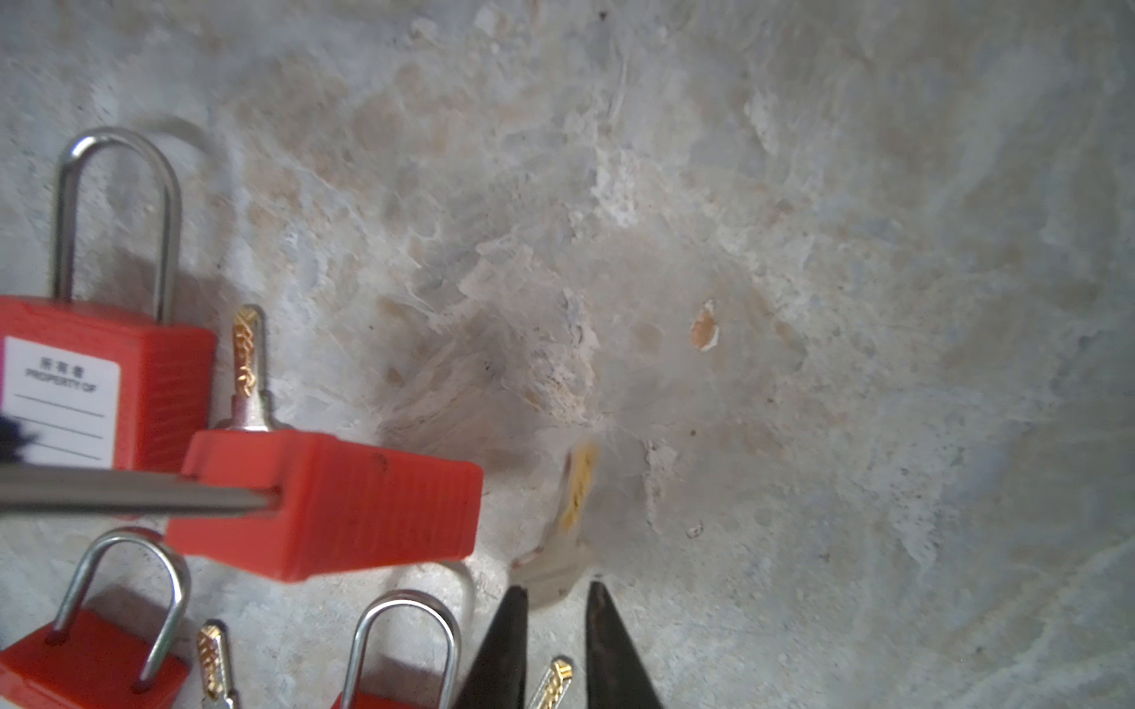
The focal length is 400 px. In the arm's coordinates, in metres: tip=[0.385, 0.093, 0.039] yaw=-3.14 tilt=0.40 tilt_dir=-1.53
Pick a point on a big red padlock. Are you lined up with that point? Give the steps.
Big red padlock: at (104, 382)
Where the gripper would land: (544, 557)
Offset right in the image ≈ -0.105 m
Offset up in the image ≈ 0.050 m
Image right, in the arm's axes = (cos(yaw), sin(yaw)) = (cos(-3.14), sin(-3.14)) = (-1.000, -0.002)
Image up, in the arm's axes = (-sin(yaw), cos(yaw)) = (0.002, -1.000)
Move = offset right × image right + offset up × image up = -0.105 × (-1.000, -0.002) + 0.050 × (0.002, -1.000) = (0.105, -0.050) m
New position = tip + move = (0.385, 0.093) + (0.105, -0.050) = (0.490, 0.043) m
Length of the move = √(0.105² + (-0.050)²) = 0.116 m
Lined up (within 0.02 m)? 0.116 ≥ 0.02, so no
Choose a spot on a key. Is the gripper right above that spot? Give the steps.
Key: at (210, 666)
Where the gripper would land: (544, 557)
Offset right in the image ≈ -0.103 m
Offset up in the image ≈ -0.034 m
Image right, in the arm's axes = (cos(yaw), sin(yaw)) = (cos(-3.14), sin(-3.14)) = (-1.000, -0.002)
Image up, in the arm's axes = (-sin(yaw), cos(yaw)) = (0.002, -1.000)
Move = offset right × image right + offset up × image up = -0.103 × (-1.000, -0.002) + (-0.034) × (0.002, -1.000) = (0.103, 0.034) m
New position = tip + move = (0.385, 0.093) + (0.103, 0.034) = (0.488, 0.127) m
Length of the move = √(0.103² + 0.034²) = 0.108 m
Lined up (within 0.02 m)? 0.108 ≥ 0.02, so no
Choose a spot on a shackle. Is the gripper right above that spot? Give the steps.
Shackle: at (104, 136)
Where the gripper would land: (544, 557)
Offset right in the image ≈ -0.115 m
Offset up in the image ≈ 0.110 m
Image right, in the arm's axes = (cos(yaw), sin(yaw)) = (cos(-3.14), sin(-3.14)) = (-1.000, -0.002)
Image up, in the arm's axes = (-sin(yaw), cos(yaw)) = (0.002, -1.000)
Move = offset right × image right + offset up × image up = -0.115 × (-1.000, -0.002) + 0.110 × (0.002, -1.000) = (0.115, -0.110) m
New position = tip + move = (0.385, 0.093) + (0.115, -0.110) = (0.500, -0.017) m
Length of the move = √(0.115² + (-0.110)²) = 0.159 m
Lined up (within 0.02 m)? 0.159 ≥ 0.02, so no
